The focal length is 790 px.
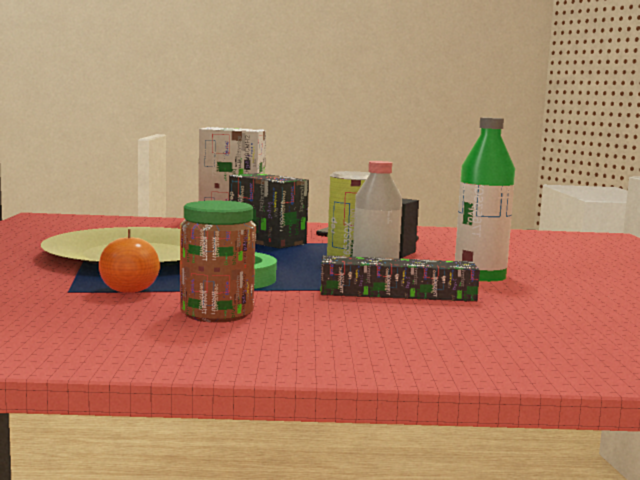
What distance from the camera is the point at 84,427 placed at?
7.265ft

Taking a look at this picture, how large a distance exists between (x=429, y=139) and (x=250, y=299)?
370.9 centimetres

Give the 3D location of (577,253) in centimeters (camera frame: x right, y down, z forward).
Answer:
(39.8, 2.1, 121.9)

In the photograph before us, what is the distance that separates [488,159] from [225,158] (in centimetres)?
48.1

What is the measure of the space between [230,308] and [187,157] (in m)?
2.959

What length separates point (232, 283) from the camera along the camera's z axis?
775 millimetres

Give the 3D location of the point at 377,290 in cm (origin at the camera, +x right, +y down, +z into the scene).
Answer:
(6.5, 5.7, 89.7)

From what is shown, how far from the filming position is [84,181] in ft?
11.234

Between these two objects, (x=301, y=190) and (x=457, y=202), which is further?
(x=457, y=202)

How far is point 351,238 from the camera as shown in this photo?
104.8 cm

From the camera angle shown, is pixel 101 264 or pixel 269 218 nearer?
pixel 101 264

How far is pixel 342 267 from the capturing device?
893mm

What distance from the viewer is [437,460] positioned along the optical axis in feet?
6.874

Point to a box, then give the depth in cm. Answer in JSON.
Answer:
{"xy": [399, 278], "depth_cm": 89.4}

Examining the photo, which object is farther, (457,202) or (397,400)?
(457,202)

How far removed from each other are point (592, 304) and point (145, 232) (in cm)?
63.8

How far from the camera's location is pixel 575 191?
3.090 metres

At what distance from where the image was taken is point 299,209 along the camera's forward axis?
1.180 meters

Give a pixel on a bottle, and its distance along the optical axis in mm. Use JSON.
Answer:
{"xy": [486, 203], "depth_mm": 987}
